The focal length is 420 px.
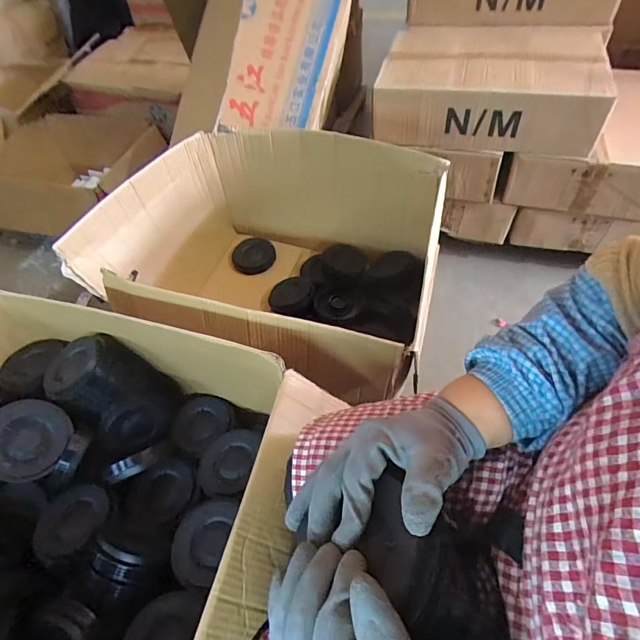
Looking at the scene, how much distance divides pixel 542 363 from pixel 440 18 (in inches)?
67.22

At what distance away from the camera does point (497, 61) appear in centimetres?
134.8

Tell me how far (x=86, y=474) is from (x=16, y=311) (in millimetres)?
331

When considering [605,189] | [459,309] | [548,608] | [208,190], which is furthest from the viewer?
[459,309]

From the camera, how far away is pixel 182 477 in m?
0.716

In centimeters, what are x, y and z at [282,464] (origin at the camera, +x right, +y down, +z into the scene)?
(-4.7, 18.4, 53.2)

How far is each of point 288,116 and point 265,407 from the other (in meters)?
0.811

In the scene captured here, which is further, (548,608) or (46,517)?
(46,517)

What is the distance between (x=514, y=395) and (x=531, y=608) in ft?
0.465

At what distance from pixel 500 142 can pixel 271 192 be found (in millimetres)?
778

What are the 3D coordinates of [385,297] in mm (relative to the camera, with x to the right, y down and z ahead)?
(163, -56, 1035)

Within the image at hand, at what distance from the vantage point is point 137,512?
0.664m

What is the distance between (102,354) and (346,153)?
0.690 metres

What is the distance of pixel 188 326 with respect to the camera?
0.785 metres

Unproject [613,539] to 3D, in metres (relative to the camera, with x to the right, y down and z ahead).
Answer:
(0.135, 0.101, 0.192)

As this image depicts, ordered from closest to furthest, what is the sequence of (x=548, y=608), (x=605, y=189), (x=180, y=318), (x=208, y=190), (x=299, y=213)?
1. (x=548, y=608)
2. (x=180, y=318)
3. (x=208, y=190)
4. (x=299, y=213)
5. (x=605, y=189)

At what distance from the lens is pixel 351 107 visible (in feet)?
6.083

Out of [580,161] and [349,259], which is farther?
[580,161]

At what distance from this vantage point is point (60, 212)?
1609mm

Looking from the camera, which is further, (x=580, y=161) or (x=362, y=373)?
(x=580, y=161)

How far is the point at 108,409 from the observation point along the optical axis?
72.3cm

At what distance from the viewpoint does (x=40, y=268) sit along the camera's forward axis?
1.755 metres

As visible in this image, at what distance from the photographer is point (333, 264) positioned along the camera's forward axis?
3.582 feet
